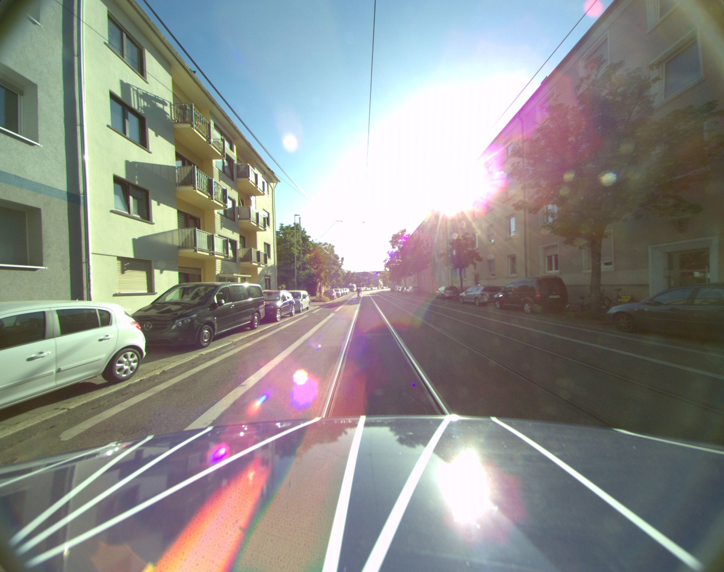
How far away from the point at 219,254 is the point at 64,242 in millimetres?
6335

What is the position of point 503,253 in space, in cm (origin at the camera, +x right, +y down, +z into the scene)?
(1185, -299, 2152)

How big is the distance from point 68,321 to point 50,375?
767mm

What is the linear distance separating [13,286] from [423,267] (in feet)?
135

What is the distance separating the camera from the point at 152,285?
990cm

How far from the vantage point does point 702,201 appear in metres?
8.78

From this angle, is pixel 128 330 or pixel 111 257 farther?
pixel 111 257

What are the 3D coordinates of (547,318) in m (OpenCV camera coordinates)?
(8.66, 1.41, 11.96)

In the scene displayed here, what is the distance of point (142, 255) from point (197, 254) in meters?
2.24

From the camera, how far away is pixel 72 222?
23.1ft

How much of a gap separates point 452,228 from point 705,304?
29656 millimetres

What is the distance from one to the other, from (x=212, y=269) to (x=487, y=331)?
13.9 m

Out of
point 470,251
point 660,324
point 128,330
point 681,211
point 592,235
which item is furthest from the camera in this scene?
point 470,251

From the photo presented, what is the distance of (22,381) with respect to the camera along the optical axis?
3.21 metres

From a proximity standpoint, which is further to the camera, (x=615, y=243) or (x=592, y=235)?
(x=615, y=243)

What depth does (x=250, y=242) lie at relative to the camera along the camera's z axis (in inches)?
766

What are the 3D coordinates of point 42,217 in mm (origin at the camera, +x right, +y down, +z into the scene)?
(-8053, -1775, 6387)

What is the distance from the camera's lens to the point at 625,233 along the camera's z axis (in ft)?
37.5

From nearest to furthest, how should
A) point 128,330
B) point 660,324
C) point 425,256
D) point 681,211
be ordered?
1. point 128,330
2. point 660,324
3. point 681,211
4. point 425,256

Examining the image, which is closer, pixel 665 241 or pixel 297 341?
pixel 297 341

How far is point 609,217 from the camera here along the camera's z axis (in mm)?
9349

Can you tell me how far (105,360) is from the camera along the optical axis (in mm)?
4244

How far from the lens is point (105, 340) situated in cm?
428
